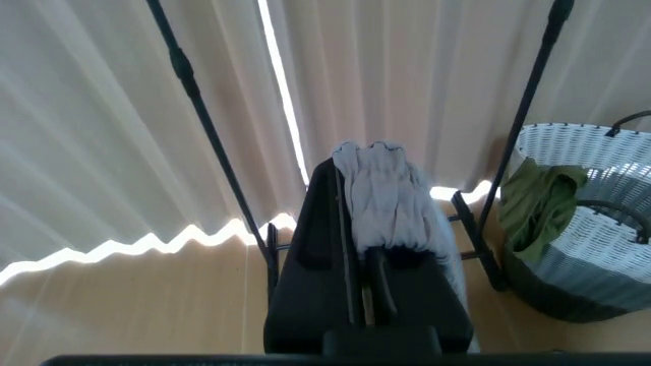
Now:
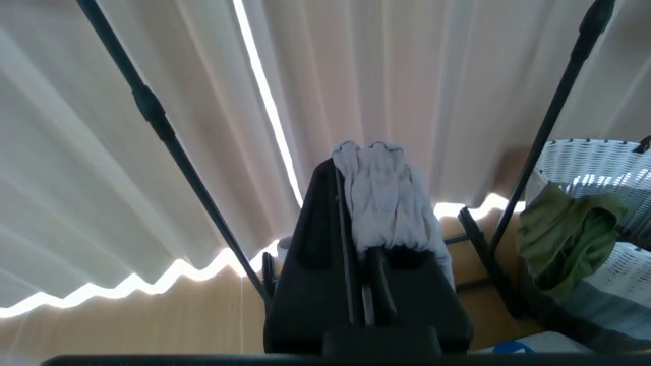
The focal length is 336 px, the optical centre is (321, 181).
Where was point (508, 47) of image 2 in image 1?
[494, 35]
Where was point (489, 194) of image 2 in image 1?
[481, 181]
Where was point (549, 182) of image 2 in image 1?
[527, 157]
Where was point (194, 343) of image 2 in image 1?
[202, 299]
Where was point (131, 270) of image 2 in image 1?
[149, 229]
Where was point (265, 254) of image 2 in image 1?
[271, 226]
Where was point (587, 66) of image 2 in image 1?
[568, 57]
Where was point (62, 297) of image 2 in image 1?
[86, 252]
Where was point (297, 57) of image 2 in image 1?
[306, 36]
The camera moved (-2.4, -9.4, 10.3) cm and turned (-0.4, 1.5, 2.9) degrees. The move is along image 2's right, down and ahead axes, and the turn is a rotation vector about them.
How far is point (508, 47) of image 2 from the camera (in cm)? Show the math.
Match in image 1: (494, 35)
Lens distortion: small
With the camera's turn undone = (494, 35) rotated by (0.4, -1.5, -2.9) degrees = (476, 26)
Parallax in x = 476 − 508 = -32 px
Pixels from centre = 476 − 321 = 155 px
Depth = (focal length × move right − pixels from centre × move ahead) ÷ parallax = (336 × (-2.4) − 155 × 10.3) ÷ (-32) = (-806.4 − 1596.5) ÷ (-32) = -2402.9 ÷ (-32) = 75.1 cm
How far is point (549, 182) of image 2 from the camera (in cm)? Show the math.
Match in image 1: (527, 157)
Lens distortion: small
With the camera's turn undone = (527, 157) rotated by (0.4, -1.5, -2.9) degrees = (514, 145)
Parallax in y = 145 − 182 = -37 px
Pixels from centre = 145 − 181 = -36 px
Depth = (focal length × move down − pixels from centre × move ahead) ÷ parallax = (336 × (-9.4) − (-36) × 10.3) ÷ (-37) = (-3158.4 − (-370.8)) ÷ (-37) = -2787.6 ÷ (-37) = 75.3 cm
